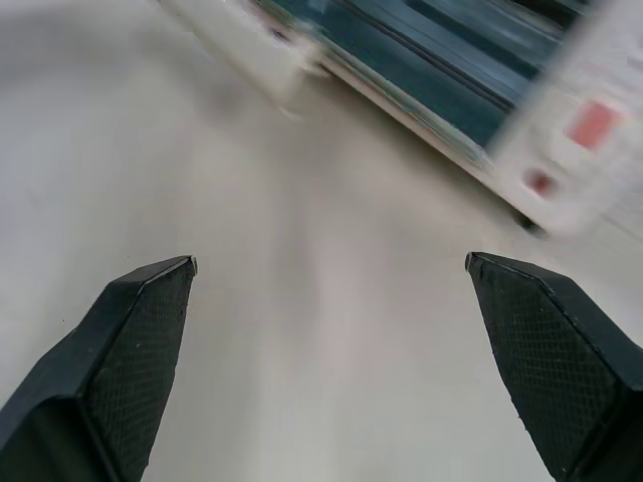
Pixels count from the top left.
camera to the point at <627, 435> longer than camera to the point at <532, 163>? No.
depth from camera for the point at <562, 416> 6.6 cm.
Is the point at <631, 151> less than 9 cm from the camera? No.
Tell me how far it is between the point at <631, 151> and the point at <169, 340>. 24.0 cm.
